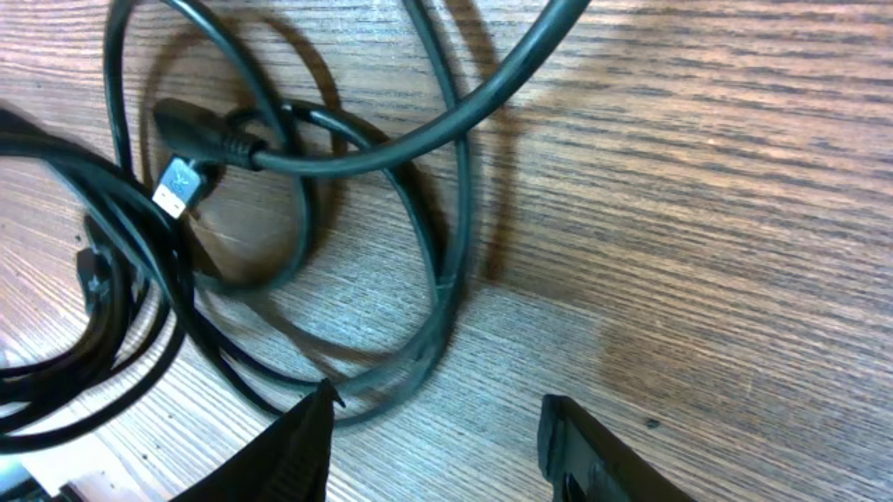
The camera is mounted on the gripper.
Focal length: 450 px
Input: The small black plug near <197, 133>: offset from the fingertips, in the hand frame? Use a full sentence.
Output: To land the fingertips on the small black plug near <197, 133>, translate the gripper 0.070 metres left, 0.048 metres up and 0.059 metres forward.
